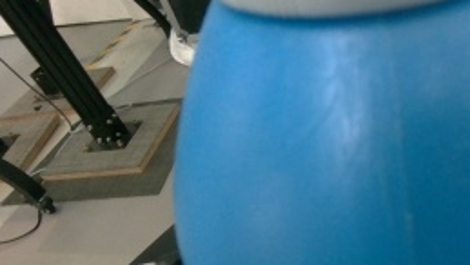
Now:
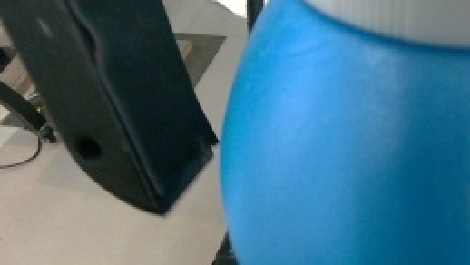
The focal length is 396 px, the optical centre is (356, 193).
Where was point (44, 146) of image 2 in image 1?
[44, 217]
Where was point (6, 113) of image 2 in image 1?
[6, 194]
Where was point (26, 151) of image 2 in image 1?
[26, 225]
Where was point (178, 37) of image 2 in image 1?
[166, 102]
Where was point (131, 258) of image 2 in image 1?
out of view
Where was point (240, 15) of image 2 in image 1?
hidden
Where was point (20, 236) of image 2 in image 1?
out of view
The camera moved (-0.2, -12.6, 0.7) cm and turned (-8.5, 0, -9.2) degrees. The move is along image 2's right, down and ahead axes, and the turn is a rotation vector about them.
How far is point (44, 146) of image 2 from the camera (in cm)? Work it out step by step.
In image 1: (44, 217)
Lens distortion: small
With the camera's turn undone = (44, 217) rotated by (8.5, 0, 9.2) degrees = (45, 107)
Disparity in y = 107 - 146 = -39 px
Pixels from centre = 107 - 193 = -86 px
Depth = (focal length × move down - pixels from centre × move ahead) / disparity = (396 × (-12.6) - (-86) × 0.7) / (-39) = (-4989.6 - (-60.2)) / (-39) = -4929.4 / (-39) = 126.4 cm
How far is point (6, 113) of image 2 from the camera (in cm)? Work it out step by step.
In image 1: (6, 194)
Lens distortion: small
With the camera's turn undone = (6, 194) rotated by (8.5, 0, 9.2) degrees = (8, 78)
Disparity in y = 78 - 113 = -35 px
Pixels from centre = 78 - 193 = -115 px
Depth = (focal length × move down - pixels from centre × move ahead) / disparity = (396 × (-12.6) - (-115) × 0.7) / (-35) = (-4989.6 - (-80.5)) / (-35) = -4909.1 / (-35) = 140.3 cm
